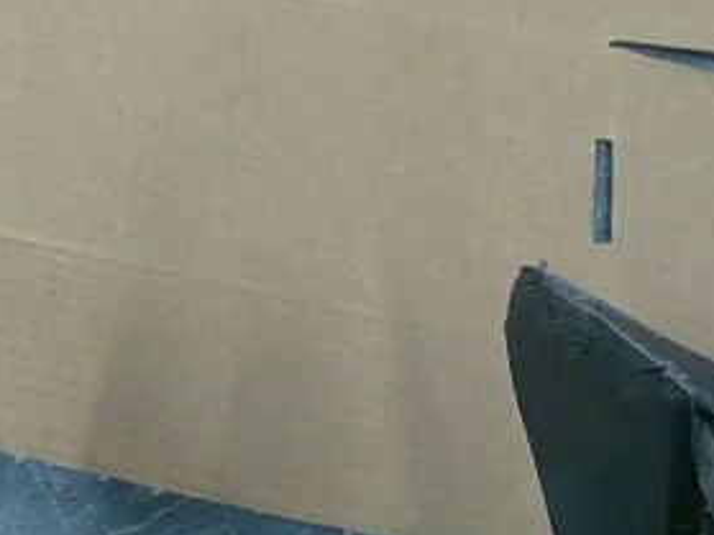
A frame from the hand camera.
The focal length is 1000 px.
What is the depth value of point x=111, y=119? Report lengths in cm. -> 23.9 cm.
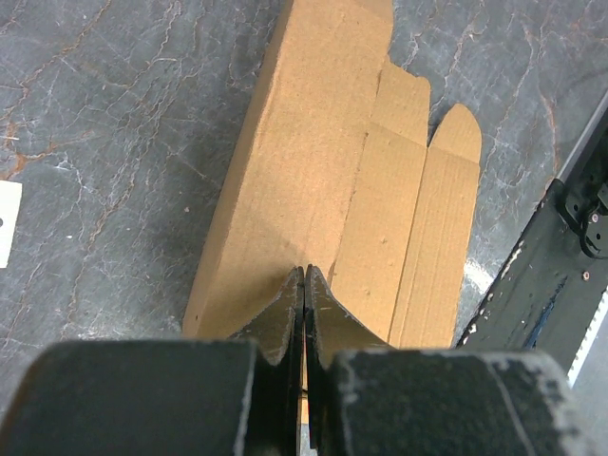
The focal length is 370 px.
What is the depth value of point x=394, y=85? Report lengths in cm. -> 28.2 cm.
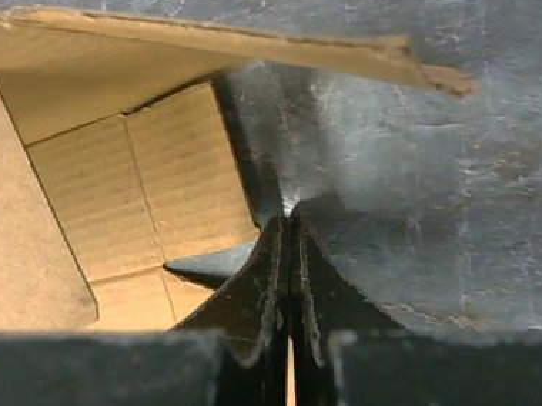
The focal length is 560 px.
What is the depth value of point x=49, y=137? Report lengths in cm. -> 17.2 cm.
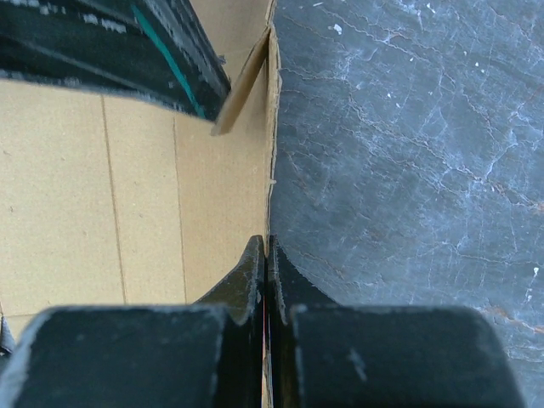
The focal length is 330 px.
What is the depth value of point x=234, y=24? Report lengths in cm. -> 23.8 cm.
